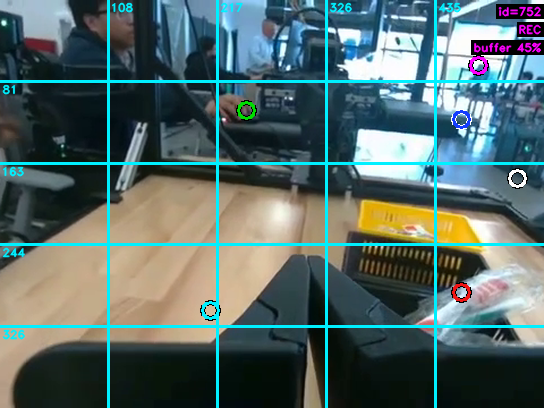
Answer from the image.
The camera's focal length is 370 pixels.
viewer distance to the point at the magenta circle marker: 383 centimetres
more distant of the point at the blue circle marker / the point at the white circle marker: the point at the white circle marker
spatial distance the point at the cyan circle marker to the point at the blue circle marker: 99 centimetres
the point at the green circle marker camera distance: 107 centimetres
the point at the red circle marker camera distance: 30 centimetres
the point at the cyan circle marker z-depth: 37 centimetres
